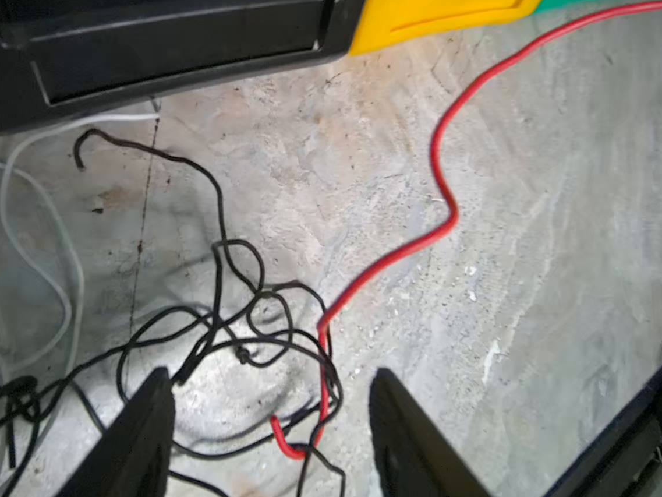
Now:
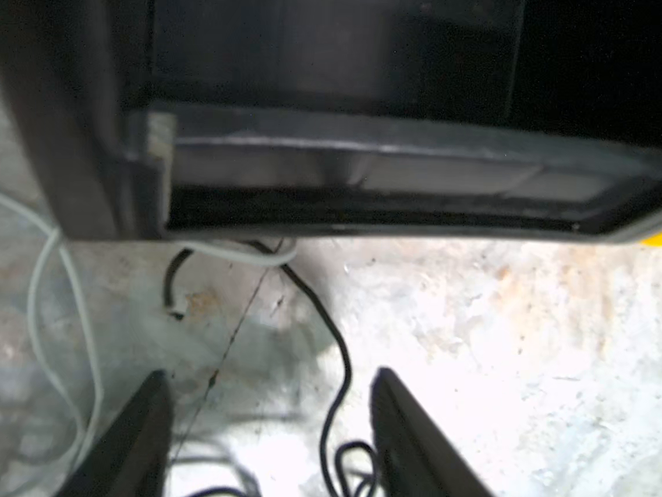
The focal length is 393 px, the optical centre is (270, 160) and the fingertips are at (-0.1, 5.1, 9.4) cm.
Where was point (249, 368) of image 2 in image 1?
[163, 232]
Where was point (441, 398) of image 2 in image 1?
[310, 214]
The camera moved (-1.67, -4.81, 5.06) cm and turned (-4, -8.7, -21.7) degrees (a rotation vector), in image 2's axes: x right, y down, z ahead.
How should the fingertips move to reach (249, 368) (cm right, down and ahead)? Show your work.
Match in image 1: (163, 232)
Lens distortion: small
Without the rotation = (163, 232) rotated by (4, 8.7, 21.7) degrees = (211, 171)
Shift in y = 171 − 368 = -197 px
Pixels from centre = 171 − 160 = 11 px
Depth = (focal length × move down − pixels from centre × move ahead) / shift = (393 × (-4.81) − 11 × 5.06) / (-197) = (-1890.33 − 55.66) / (-197) = -1945.99 / (-197) = 9.9 cm
Right of the camera ≈ -0.5 cm
Down from the camera ≈ 4.9 cm
From the fingertips = (right, down, depth) − fingertips = (-0.5, 4.9, 9.9) − (-0.1, 5.1, 9.4) = (-0.4, -0.2, 0.5) cm
Between the fingers? maybe
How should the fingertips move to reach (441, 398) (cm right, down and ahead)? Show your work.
Match in image 1: (310, 214)
Lens distortion: small
Without the rotation = (310, 214) rotated by (4, 8.7, 21.7) degrees = (351, 210)
Shift in y = 210 − 398 = -188 px
Pixels from centre = 210 − 160 = 50 px
Depth = (focal length × move down − pixels from centre × move ahead) / shift = (393 × (-4.81) − 50 × 5.06) / (-188) = (-1890.33 − 253) / (-188) = -2143.33 / (-188) = 11.4 cm
Right of the camera ≈ 5.0 cm
Down from the camera ≈ 6.4 cm
From the fingertips = (right, down, depth) − fingertips = (5.0, 6.4, 11.4) − (-0.1, 5.1, 9.4) = (5.1, 1.3, 2.0) cm
Between the fingers? no
